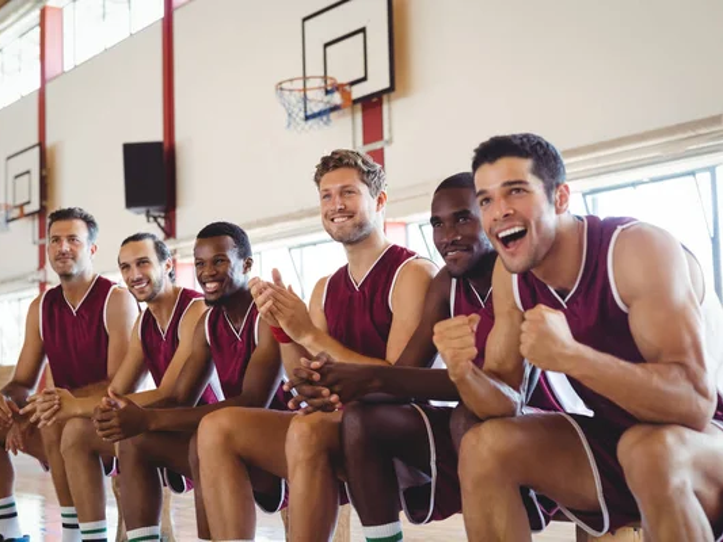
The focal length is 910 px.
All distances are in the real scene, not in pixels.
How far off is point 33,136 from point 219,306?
373 inches

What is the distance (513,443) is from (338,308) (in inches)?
45.2

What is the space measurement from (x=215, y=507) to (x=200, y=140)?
6795mm

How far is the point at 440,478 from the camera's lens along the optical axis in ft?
7.86

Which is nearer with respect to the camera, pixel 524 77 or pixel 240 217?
pixel 524 77

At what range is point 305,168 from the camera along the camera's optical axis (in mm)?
7693

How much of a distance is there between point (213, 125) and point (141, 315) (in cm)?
526

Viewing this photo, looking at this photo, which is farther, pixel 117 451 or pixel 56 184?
pixel 56 184

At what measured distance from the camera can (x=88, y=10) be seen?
1123cm

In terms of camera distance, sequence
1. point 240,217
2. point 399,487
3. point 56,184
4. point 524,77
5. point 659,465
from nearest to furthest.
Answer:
point 659,465
point 399,487
point 524,77
point 240,217
point 56,184

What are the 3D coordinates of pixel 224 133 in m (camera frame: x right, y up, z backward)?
(-1.30, 1.31, -8.64)

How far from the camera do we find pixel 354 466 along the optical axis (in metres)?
2.27

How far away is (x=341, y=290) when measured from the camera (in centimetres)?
295

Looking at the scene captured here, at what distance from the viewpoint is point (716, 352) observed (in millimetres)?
2011

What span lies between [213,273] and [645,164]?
10.6 feet

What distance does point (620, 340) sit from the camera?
6.50 ft

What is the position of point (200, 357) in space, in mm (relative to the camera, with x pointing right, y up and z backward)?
(-581, -310, -3276)

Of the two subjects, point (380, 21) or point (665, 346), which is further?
point (380, 21)

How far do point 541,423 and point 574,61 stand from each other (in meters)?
4.26

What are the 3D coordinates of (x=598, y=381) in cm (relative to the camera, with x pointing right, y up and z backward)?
(45, -21, -174)

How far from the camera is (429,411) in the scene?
7.94ft

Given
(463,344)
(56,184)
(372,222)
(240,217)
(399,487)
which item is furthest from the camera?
(56,184)

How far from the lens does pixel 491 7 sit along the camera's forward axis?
20.6 feet
